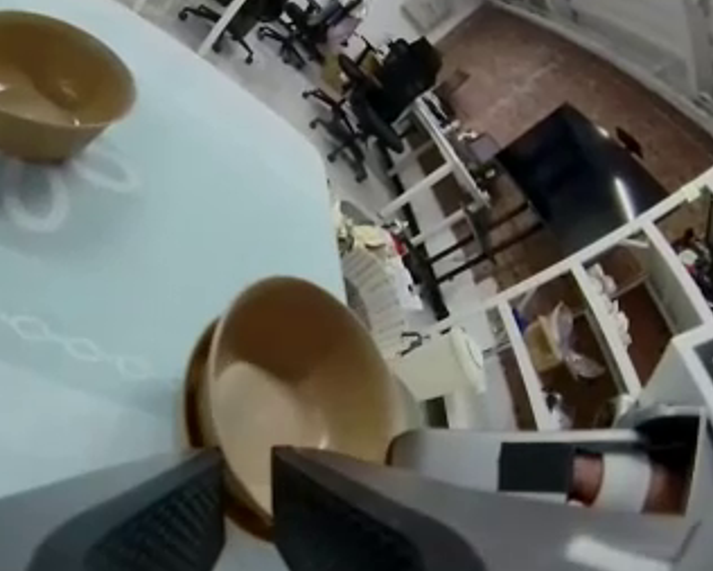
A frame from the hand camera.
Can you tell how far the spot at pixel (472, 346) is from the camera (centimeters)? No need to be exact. 161
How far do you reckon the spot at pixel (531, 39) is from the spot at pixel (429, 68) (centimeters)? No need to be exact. 193
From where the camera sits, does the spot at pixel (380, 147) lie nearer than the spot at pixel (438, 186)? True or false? false
